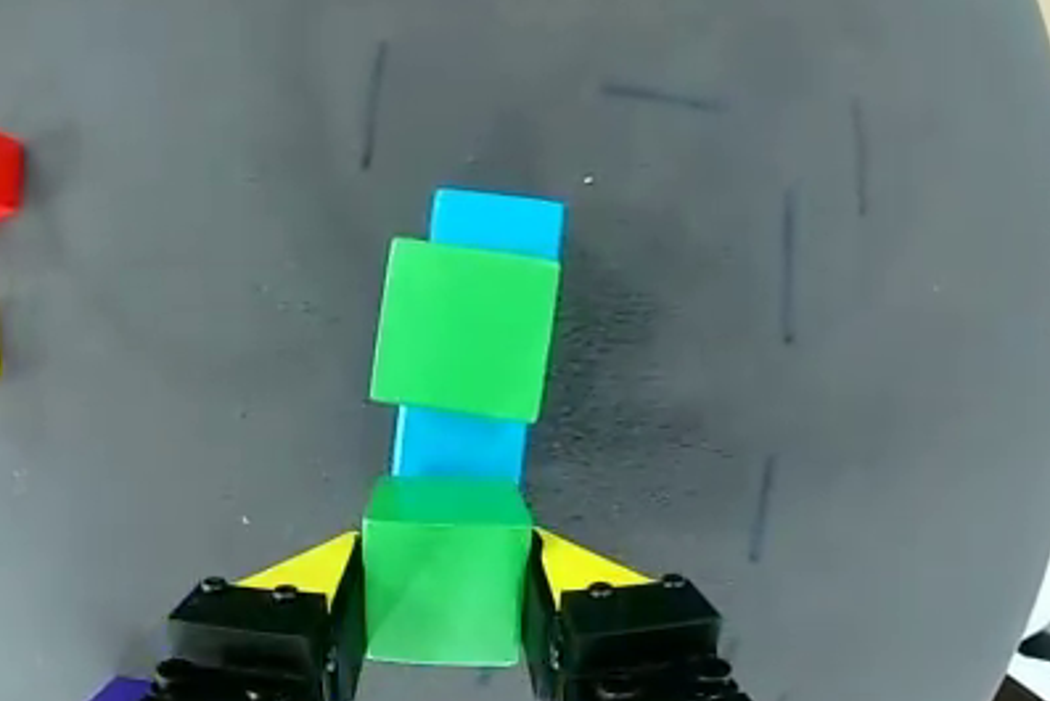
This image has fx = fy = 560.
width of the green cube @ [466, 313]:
3.0 centimeters
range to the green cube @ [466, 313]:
9.7 centimeters
